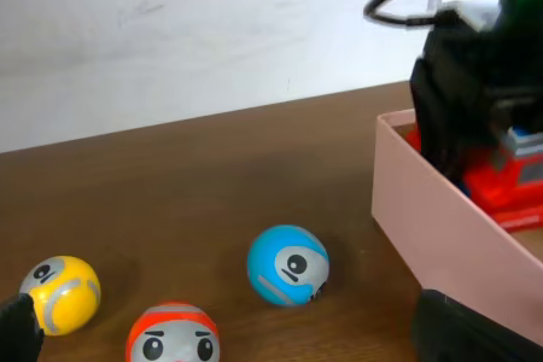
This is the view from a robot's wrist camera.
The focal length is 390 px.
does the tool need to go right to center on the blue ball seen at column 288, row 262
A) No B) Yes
B
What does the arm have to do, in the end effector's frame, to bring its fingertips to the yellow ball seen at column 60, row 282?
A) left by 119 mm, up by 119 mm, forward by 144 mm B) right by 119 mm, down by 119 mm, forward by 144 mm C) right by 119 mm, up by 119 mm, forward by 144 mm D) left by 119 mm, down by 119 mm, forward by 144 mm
D
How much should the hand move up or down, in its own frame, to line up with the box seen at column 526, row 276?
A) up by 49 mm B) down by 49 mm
B
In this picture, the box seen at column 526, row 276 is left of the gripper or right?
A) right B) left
A
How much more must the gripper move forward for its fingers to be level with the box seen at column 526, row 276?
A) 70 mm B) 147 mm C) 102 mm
A
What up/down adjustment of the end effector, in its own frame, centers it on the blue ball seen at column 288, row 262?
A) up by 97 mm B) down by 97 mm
B
